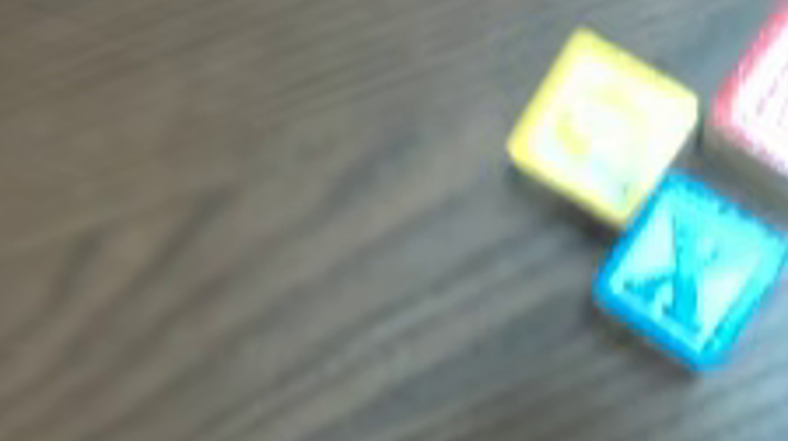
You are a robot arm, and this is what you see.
[request] In OpenGL-style texture coordinates with v = 0 at the bottom of the image, which has the greater v, the blue block at x=695, y=267 or the yellow block at x=607, y=120?
[reply] the yellow block
[request] Viewed upside down, would the blue block at x=695, y=267 look lower in the photo than the yellow block at x=607, y=120?
[reply] no
[request] Which side edge of the image, right or left, would the yellow block at x=607, y=120 reach if pushed sideways along the longest route out?
[reply] left
[request] Cropping away the half of the image with the yellow block at x=607, y=120, which half would be kept, right or left?
[reply] left
